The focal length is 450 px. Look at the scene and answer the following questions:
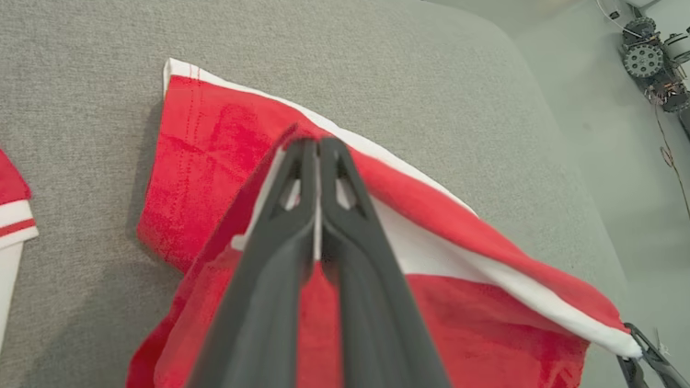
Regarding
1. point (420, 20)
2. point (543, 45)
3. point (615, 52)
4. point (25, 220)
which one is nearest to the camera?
point (25, 220)

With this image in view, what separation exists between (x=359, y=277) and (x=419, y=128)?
12.84 inches

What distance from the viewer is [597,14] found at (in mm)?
2584

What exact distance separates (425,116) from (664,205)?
2.238 meters

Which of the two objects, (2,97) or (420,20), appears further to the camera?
(420,20)

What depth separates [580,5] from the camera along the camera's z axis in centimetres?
245.6

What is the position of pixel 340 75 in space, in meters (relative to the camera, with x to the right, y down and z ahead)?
(-0.003, -0.091, 0.342)

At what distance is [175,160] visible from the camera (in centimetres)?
21.3

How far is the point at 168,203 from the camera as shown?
206 mm

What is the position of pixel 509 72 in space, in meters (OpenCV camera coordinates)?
(0.215, -0.160, 0.592)

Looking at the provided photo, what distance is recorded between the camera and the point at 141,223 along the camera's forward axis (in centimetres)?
20.1

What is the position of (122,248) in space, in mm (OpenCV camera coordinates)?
(-99, 25, 197)

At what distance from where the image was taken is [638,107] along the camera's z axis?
2.436 meters

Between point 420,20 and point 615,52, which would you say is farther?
point 615,52

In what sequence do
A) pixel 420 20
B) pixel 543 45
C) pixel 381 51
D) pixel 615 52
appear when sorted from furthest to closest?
pixel 615 52
pixel 543 45
pixel 420 20
pixel 381 51

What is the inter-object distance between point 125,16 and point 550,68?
6.343ft

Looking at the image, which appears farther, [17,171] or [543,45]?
[543,45]

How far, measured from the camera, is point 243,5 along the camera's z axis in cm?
30.3

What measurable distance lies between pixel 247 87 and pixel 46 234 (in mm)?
141

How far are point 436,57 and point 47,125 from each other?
14.91 inches

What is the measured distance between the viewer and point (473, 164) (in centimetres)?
42.8

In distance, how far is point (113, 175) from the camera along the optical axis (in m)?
0.202

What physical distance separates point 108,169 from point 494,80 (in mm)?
466
